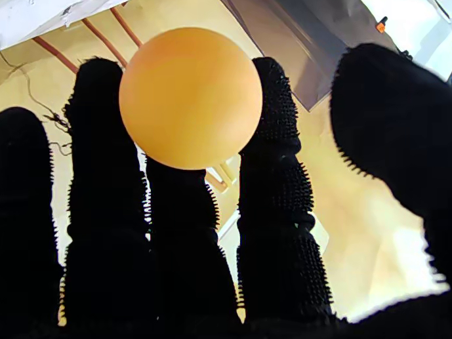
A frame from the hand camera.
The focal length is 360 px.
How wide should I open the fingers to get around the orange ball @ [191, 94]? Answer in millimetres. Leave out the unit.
36
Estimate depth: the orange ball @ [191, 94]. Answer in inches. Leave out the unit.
3
